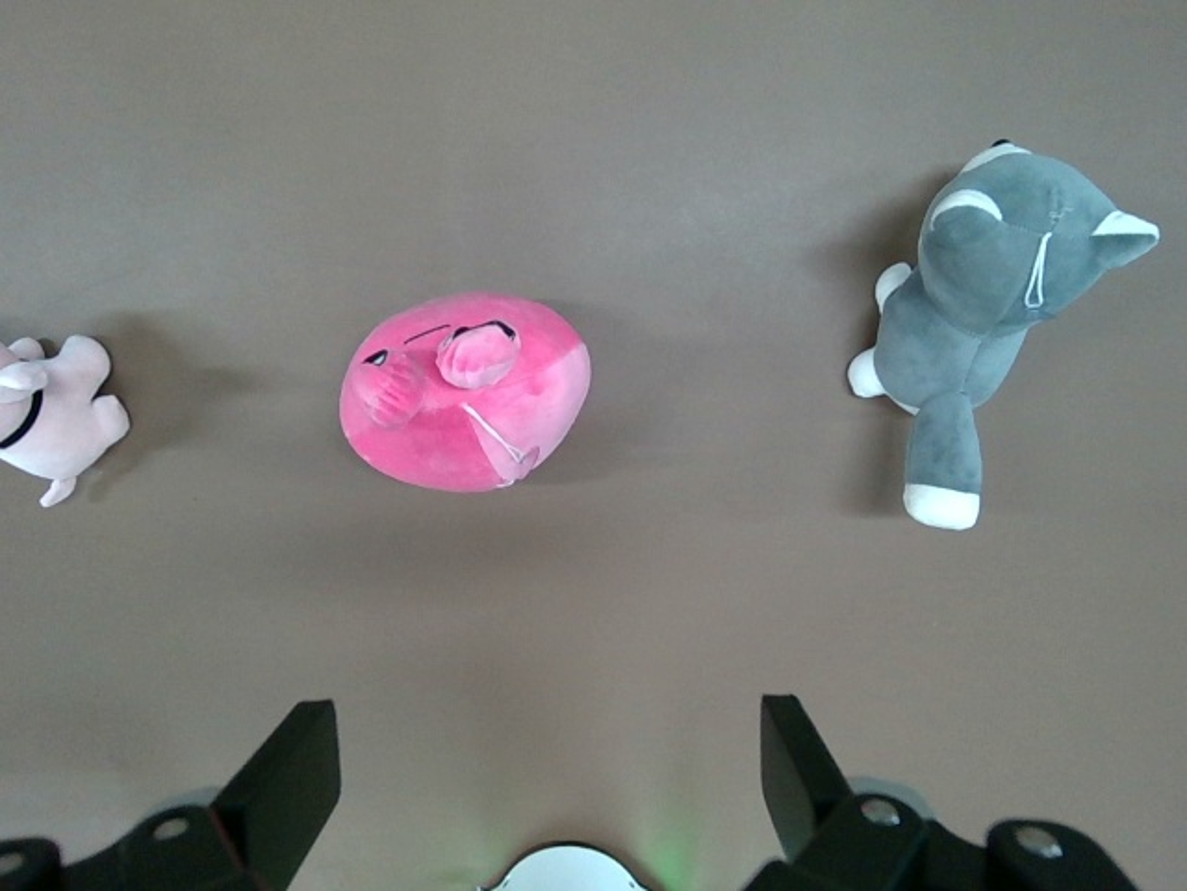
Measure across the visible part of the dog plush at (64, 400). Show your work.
Real size ≈ 13.5 cm
Endpoints: (64, 344), (64, 498)
Size in the image = 498 - 344 = 154 px
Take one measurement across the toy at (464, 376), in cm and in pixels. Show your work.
Real size ≈ 14.2 cm
Endpoints: (464, 294), (464, 490)
Size in the image = 490 - 294 = 196 px
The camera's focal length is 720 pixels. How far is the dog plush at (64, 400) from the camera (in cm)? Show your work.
Depth = focal length · real size / size in the image = 720 · 13.5 / 154 = 63.1 cm
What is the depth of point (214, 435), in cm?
63.9
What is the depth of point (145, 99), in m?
0.584
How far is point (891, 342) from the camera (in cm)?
55.1
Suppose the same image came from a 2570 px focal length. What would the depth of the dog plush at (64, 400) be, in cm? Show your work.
Depth = focal length · real size / size in the image = 2570 · 13.5 / 154 = 225.3 cm
